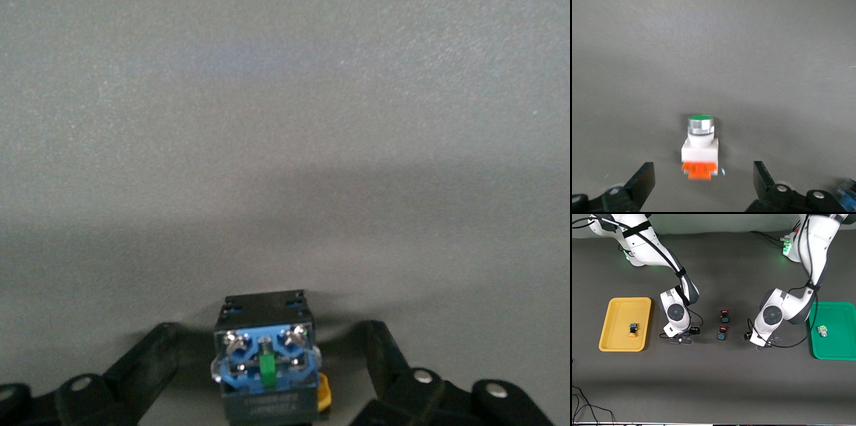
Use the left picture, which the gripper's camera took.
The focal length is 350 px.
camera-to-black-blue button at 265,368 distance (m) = 0.119
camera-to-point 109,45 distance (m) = 0.120
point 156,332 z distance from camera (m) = 0.139
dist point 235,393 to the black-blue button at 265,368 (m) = 0.014
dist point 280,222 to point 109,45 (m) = 0.088
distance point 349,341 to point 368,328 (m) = 0.010
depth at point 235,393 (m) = 0.119
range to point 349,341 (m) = 0.148
